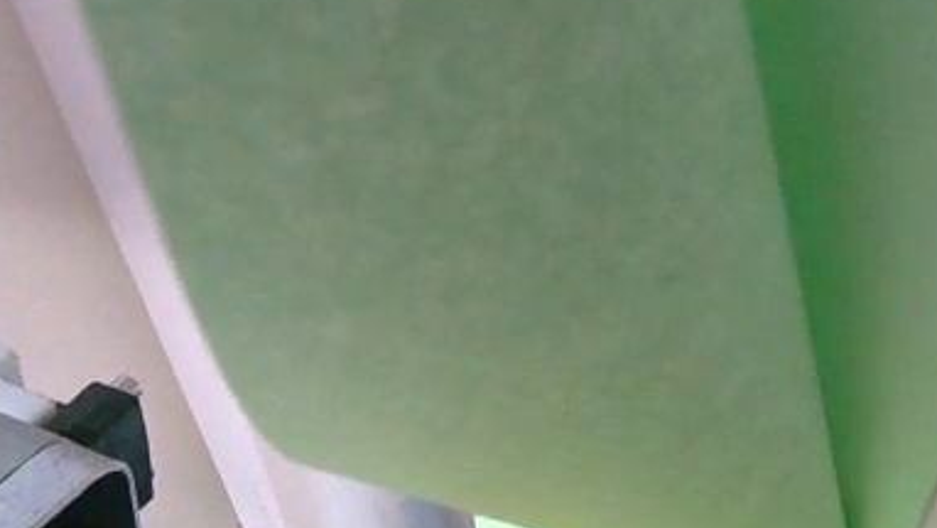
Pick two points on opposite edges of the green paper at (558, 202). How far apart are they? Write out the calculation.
Real size ≈ 3.7 cm
Opposite edges: (183, 275), (773, 161)
Apparent size = √((773 - 183)² + (275 - 161)²) = 601 px
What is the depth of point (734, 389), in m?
0.062
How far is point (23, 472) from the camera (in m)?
0.126
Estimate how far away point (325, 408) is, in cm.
6.4
